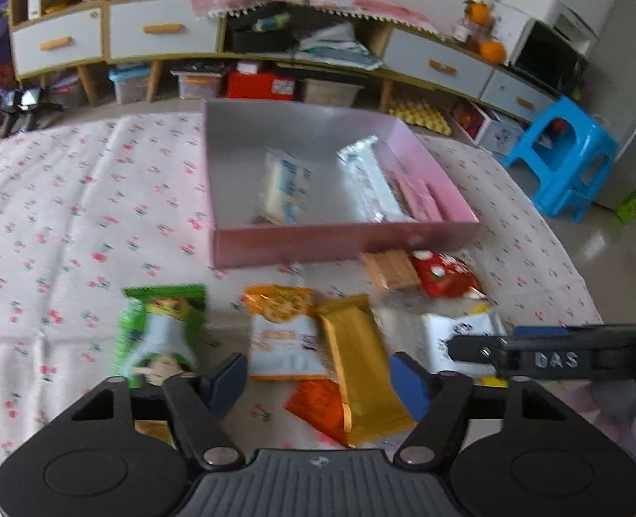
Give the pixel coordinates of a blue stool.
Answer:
(562,156)

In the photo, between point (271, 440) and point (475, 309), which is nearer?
point (271, 440)

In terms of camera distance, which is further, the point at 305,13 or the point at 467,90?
the point at 467,90

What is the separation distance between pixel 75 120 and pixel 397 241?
1165 mm

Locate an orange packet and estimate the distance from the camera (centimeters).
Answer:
[317, 409], 18.8 centimeters

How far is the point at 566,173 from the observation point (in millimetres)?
1003

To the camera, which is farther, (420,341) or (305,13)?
(305,13)

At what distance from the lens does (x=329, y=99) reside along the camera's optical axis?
1.13m

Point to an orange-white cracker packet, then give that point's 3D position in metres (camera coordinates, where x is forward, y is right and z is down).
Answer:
(281, 335), at (0.209, -0.023, 0.049)

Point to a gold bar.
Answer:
(357, 366)

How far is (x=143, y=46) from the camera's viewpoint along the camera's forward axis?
30.84 inches

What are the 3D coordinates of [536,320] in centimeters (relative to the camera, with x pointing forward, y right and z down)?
(29.8, 23.6, 6.2)

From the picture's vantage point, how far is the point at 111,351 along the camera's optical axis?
18.5 cm

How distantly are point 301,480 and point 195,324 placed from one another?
14.9cm

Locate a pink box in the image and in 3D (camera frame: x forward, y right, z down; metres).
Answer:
(344, 241), at (0.261, 0.020, -0.013)

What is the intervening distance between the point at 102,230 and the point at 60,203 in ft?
0.24

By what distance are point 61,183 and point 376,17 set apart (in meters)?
1.02

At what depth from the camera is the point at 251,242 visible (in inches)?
9.01

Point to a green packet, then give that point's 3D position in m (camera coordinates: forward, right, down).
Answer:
(161, 330), at (0.162, -0.085, 0.038)

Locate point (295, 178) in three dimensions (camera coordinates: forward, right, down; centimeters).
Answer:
(30.1, -2.1, -7.4)

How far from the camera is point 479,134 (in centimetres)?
127.6

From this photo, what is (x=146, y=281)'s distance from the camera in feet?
0.73

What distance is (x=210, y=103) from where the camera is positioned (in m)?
0.32
